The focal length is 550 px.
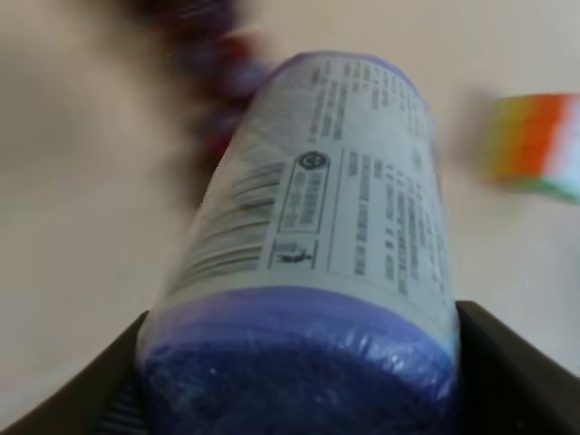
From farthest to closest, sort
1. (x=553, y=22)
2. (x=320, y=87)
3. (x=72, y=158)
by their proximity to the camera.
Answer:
(x=553, y=22) → (x=72, y=158) → (x=320, y=87)

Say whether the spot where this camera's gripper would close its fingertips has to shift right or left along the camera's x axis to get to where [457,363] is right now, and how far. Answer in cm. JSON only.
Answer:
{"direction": "right", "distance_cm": 2.0}

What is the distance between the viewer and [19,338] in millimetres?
259

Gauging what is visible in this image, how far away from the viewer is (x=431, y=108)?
1.146 feet

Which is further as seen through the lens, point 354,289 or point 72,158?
point 72,158

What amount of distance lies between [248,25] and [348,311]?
240mm

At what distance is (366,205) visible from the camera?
0.302 ft

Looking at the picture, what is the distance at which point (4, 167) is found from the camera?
9.61 inches

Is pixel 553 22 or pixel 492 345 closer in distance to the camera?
pixel 492 345

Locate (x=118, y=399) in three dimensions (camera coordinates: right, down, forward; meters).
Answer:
(-0.024, 0.024, 0.075)

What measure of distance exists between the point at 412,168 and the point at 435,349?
43mm

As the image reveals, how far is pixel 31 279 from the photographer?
25.7 cm

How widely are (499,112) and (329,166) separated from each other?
1.017 feet

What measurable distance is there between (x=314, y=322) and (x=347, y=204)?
25 mm

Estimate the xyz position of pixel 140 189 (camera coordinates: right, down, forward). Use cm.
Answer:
(-7.5, -1.4, 27.2)

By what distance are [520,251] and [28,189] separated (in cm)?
32.6

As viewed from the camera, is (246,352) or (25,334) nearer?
(246,352)

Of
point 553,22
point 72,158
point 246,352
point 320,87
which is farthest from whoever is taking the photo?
point 553,22

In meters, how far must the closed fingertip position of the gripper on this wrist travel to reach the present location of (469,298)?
0.295

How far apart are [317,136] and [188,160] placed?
182mm

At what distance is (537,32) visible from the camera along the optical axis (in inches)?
15.10

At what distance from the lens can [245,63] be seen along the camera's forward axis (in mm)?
282

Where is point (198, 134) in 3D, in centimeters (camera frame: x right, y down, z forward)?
(-4.8, -4.3, 28.1)

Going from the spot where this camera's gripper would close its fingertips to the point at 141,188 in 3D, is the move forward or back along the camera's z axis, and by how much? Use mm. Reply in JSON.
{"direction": "forward", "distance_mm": 153}

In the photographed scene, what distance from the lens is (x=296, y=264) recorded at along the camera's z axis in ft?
0.262

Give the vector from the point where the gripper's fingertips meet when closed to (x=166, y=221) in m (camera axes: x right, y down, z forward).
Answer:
(-0.068, -0.026, 0.161)

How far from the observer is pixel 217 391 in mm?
78
